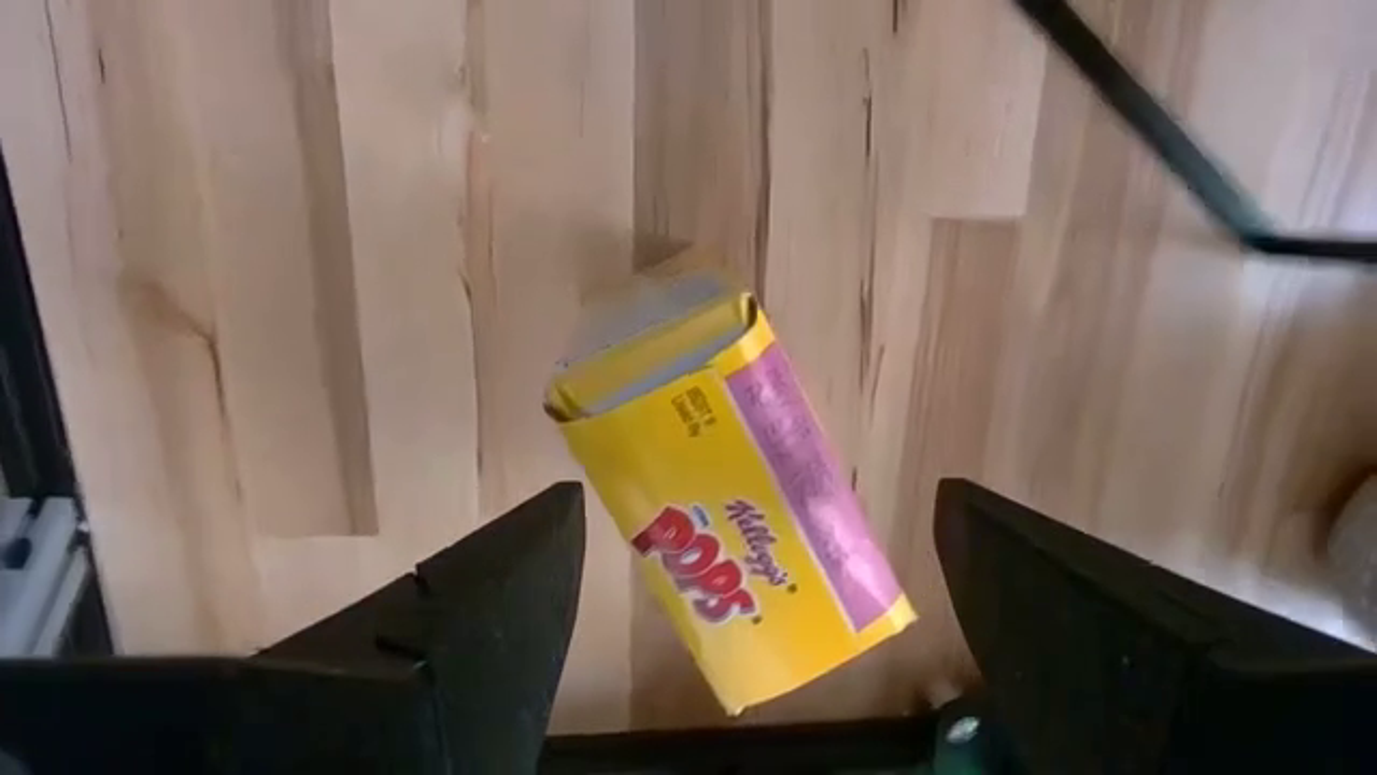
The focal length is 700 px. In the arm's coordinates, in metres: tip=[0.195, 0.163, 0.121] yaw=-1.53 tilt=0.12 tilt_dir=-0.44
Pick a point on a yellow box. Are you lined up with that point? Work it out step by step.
Yellow box: pixel (676, 401)
Spot straight below the gripper: (761, 475)
Offset right in the picture ≈ -0.015 m
Offset up in the picture ≈ 0.013 m
Picture right, in the arm's axes = (cos(yaw), sin(yaw)) = (cos(-1.53), sin(-1.53)) = (0.041, -0.999)
Picture up, in the arm's axes = (-sin(yaw), cos(yaw)) = (0.999, 0.041)
Move = offset right · picture right + offset up · picture up = -0.015 · (0.041, -0.999) + 0.013 · (0.999, 0.041) = (0.012, 0.016) m
Goal = tip + move = (0.195, 0.163) + (0.012, 0.016) = (0.207, 0.179) m
Distance to move = √(0.012² + 0.016²) = 0.02000 m
Lined up (within 0.02 m)? 0.02000 ≥ 0.02, so no
